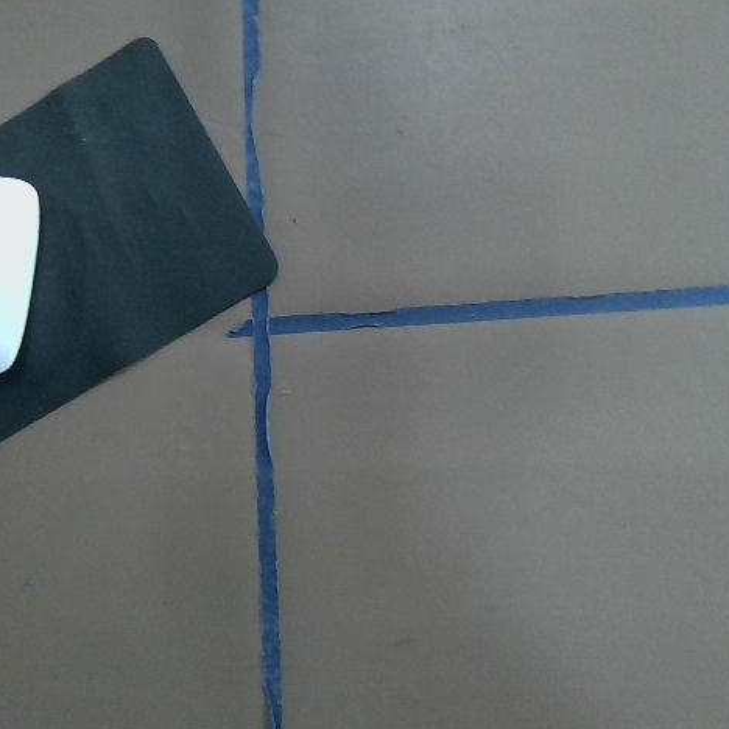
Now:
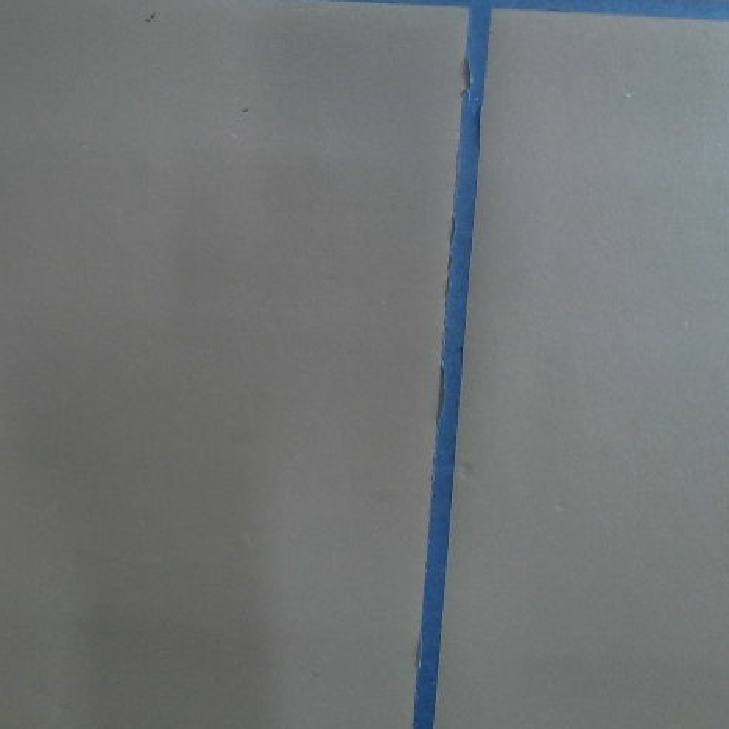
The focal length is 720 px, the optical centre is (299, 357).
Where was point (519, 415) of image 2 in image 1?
out of view
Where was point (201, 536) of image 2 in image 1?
out of view
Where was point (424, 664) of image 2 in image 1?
out of view
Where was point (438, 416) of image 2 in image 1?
out of view
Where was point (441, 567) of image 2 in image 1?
out of view
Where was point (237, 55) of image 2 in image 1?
out of view
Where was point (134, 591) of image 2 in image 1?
out of view
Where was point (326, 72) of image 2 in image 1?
out of view
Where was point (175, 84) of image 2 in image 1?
out of view
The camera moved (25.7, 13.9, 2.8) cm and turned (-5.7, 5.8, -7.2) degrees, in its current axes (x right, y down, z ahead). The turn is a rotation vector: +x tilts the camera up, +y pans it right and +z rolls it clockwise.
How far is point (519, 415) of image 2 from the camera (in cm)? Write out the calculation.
In image 1: out of view, so can't triangulate
Estimated depth ≈ 35.1 cm
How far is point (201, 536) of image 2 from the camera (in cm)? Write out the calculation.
In image 1: out of view, so can't triangulate
Estimated depth ≈ 35.9 cm
